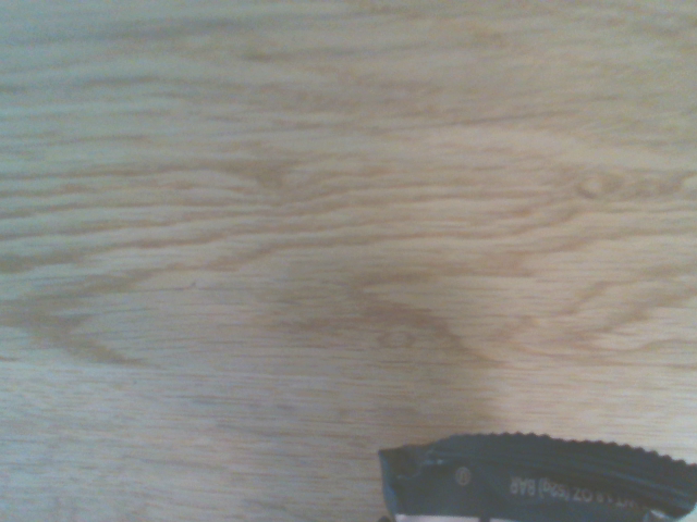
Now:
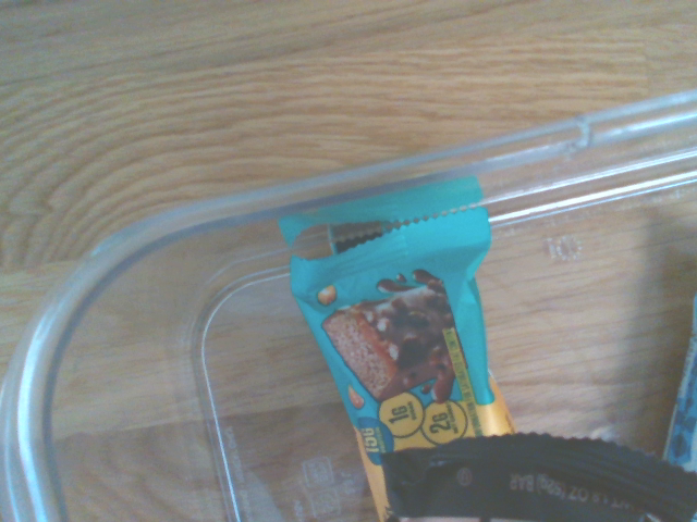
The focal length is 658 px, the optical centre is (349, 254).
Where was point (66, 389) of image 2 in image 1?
out of view
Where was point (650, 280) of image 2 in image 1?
out of view
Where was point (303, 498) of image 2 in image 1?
out of view
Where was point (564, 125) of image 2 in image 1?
out of view
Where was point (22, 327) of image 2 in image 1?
out of view
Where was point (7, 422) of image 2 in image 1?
out of view
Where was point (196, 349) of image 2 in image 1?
out of view
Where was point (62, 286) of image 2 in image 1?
out of view
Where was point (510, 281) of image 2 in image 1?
out of view
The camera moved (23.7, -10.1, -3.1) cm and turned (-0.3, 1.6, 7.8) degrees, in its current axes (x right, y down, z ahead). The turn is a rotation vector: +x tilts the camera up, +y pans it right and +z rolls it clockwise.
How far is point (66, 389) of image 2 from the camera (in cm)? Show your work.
In image 1: out of view, so can't triangulate
Estimated depth ≈ 20.4 cm
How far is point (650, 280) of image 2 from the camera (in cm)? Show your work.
In image 1: out of view, so can't triangulate
Estimated depth ≈ 21.1 cm
